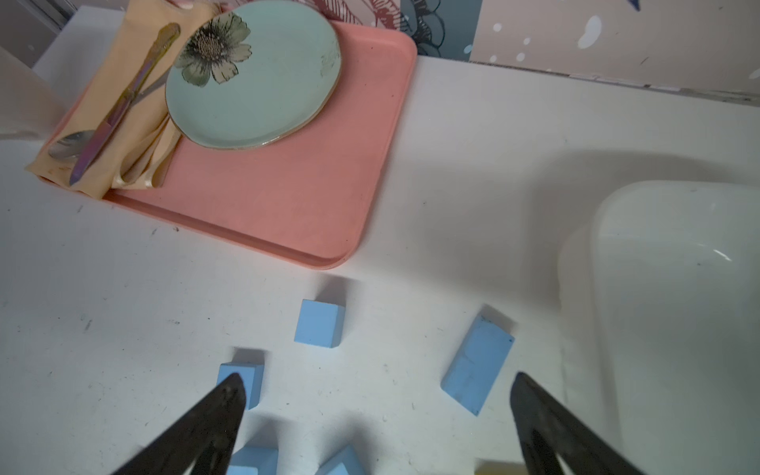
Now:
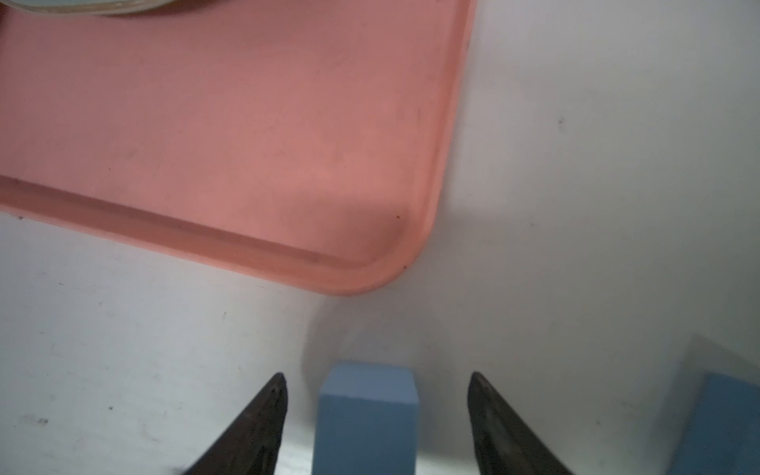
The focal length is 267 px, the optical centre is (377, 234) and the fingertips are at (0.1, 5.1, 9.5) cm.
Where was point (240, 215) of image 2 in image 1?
[277, 235]
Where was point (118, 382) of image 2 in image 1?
[213, 307]
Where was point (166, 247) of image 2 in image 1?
[244, 245]
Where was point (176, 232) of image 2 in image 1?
[248, 240]
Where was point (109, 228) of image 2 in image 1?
[218, 235]
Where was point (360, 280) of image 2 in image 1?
[326, 265]
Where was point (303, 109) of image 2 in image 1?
[310, 192]
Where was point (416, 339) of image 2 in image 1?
[349, 295]
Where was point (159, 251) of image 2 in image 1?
[240, 247]
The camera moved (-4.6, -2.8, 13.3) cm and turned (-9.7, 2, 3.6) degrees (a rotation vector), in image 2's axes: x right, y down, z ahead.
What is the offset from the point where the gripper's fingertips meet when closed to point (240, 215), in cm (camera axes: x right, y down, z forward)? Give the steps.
In image 1: (277, 235)
Lens distortion: small
With the camera's turn undone = (277, 235) rotated by (9.7, -2, -3.6) degrees = (264, 196)
Parallax in x = 264 - 240 = 24 px
Pixels from centre = 264 - 377 = -113 px
Depth = (focal length * move right - pixels from centre * move ahead) / parallax = (267 * (-4.6) - (-113) * 13.3) / 24 = (-1228.2 - (-1502.9)) / 24 = 274.7 / 24 = 11.4 cm
Right of the camera = (x - centre x) * depth / focal length = (240 - 377) * 11.4 / 267 = -5.8 cm
Down from the camera = (y - centre y) * depth / focal length = (215 - 234) * 11.4 / 267 = -0.8 cm
From the fingertips = (right, down, depth) - fingertips = (-5.8, -0.8, 11.4) - (0.1, 5.1, 9.5) = (-5.9, -5.9, 1.9) cm
Between the fingers? no
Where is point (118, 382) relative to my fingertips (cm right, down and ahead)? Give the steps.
In image 1: (213, 307)
Lens distortion: small
With the camera's turn undone = (213, 307) rotated by (9.7, -2, -3.6) degrees = (209, 271)
Parallax in y = 271 - 382 = -111 px
Pixels from centre = 271 - 234 = 37 px
Depth = (focal length * move down - pixels from centre * move ahead) / parallax = (267 * (-2.8) - 37 * 13.3) / (-111) = (-747.6 - 492.1) / (-111) = -1239.7 / (-111) = 11.2 cm
Right of the camera ~ -10.9 cm
Down from the camera ~ 5.8 cm
From the fingertips = (right, down, depth) - fingertips = (-10.9, 5.8, 11.2) - (0.1, 5.1, 9.5) = (-11.0, 0.7, 1.7) cm
Between the fingers? no
